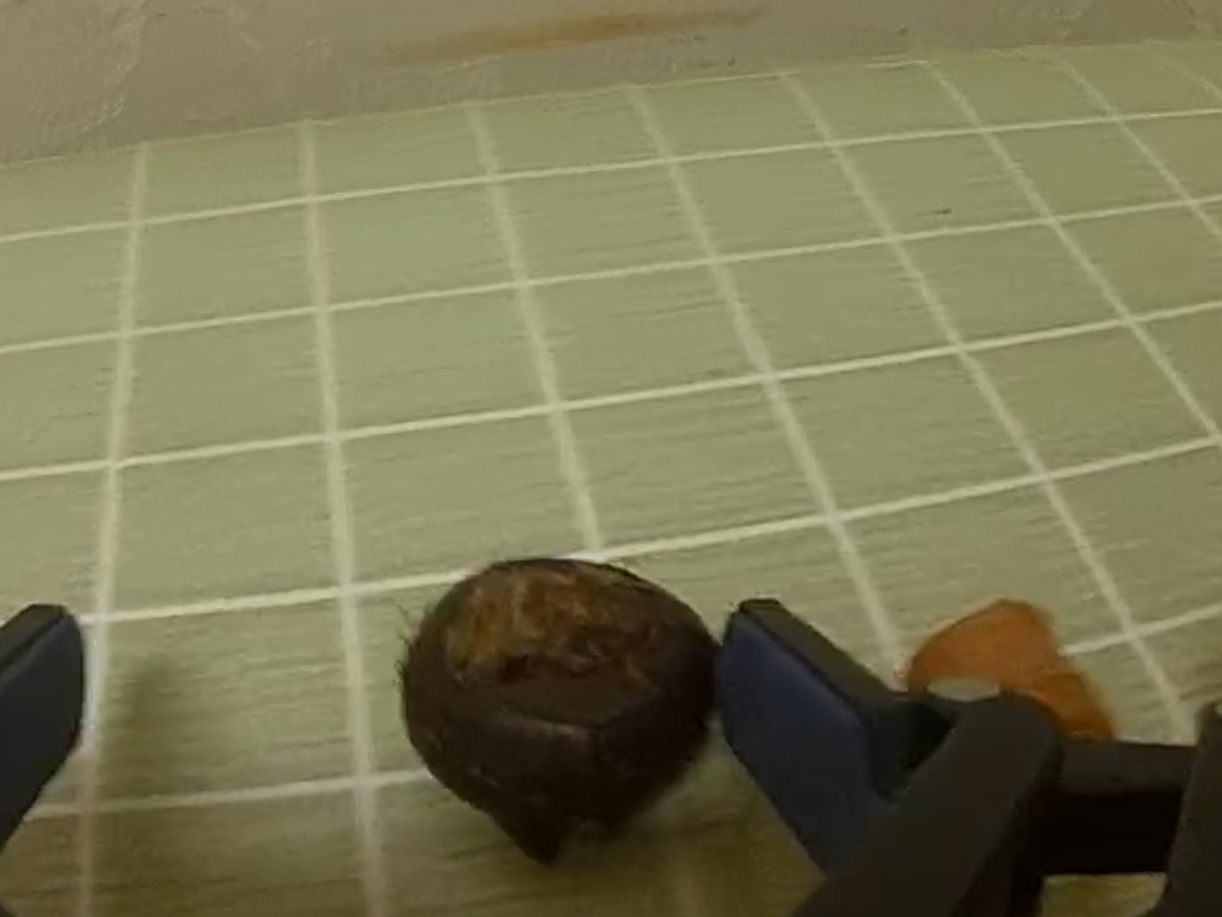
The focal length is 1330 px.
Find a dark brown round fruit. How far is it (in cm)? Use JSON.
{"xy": [550, 685], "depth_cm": 13.5}
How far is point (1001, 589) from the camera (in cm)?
18.0
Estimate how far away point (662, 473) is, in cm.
20.6
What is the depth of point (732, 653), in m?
0.14
